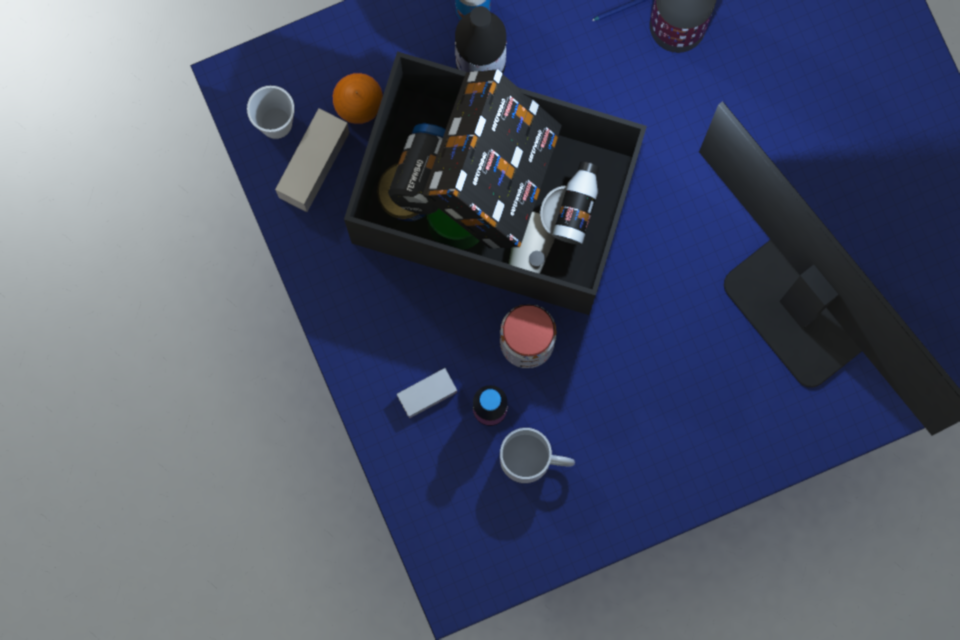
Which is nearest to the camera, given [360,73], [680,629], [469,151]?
[469,151]

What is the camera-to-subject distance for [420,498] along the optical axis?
4003mm

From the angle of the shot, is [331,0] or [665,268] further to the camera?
[331,0]

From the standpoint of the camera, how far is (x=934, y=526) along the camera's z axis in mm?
4712

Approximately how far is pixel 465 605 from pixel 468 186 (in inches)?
25.70

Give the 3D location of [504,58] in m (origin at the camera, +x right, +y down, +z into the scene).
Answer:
(0.037, -0.394, 3.998)

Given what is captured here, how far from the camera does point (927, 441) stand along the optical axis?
186.30 inches

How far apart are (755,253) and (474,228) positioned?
473 mm

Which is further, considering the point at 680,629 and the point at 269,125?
the point at 680,629

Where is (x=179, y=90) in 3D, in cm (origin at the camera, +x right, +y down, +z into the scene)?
(-54.6, -41.7, 481.7)

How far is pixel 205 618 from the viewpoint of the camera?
4.69 metres

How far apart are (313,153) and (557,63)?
0.41 metres

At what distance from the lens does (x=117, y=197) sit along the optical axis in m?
4.79

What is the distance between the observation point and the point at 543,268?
404.5 centimetres

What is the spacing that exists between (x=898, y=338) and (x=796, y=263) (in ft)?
0.95

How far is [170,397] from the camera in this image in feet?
15.56

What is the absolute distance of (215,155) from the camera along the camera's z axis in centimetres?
480.1
